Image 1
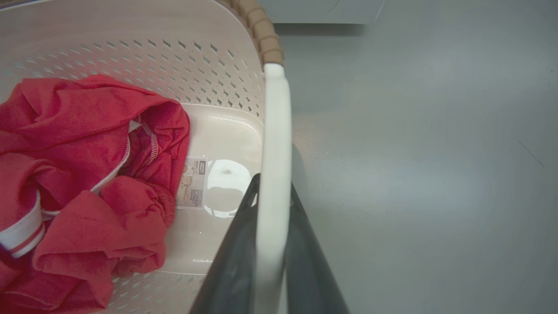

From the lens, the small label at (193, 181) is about 21cm away.
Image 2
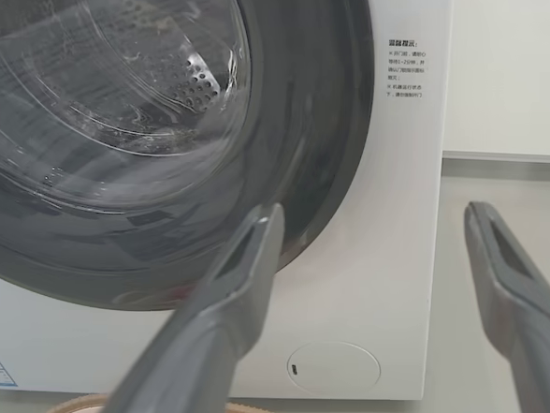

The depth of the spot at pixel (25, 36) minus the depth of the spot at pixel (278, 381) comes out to -11cm.
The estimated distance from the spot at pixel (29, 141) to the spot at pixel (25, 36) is 10cm.
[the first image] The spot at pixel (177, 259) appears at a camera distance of 21cm.
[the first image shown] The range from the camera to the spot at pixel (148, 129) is 19cm.
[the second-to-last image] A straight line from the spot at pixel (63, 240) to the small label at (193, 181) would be 11cm long.
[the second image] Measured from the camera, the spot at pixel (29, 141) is 49cm away.
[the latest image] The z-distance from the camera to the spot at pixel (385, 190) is 41cm.
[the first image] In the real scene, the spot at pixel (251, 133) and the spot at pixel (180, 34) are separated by 10cm, point to point.
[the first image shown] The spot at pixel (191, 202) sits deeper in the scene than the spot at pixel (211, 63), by 4cm.
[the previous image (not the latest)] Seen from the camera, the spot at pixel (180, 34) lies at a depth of 15cm.
